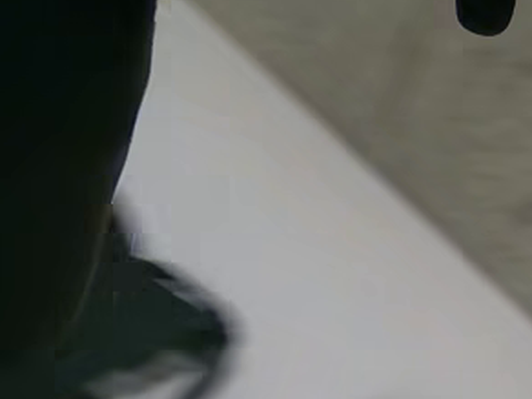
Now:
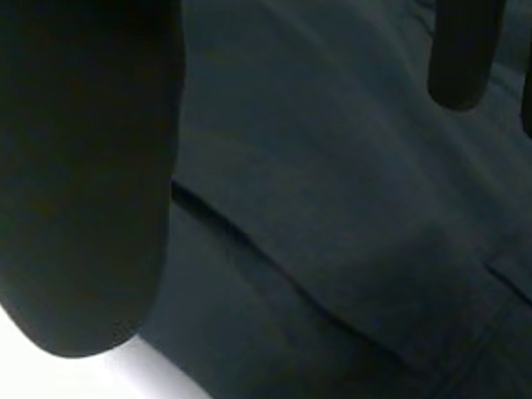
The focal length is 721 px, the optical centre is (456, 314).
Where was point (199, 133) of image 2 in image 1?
out of view
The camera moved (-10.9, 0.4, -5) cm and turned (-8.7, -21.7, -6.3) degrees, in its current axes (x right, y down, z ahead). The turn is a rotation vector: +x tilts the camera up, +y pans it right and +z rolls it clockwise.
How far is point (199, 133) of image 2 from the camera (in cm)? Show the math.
In image 1: out of view, so can't triangulate
Depth ~ 28.1 cm
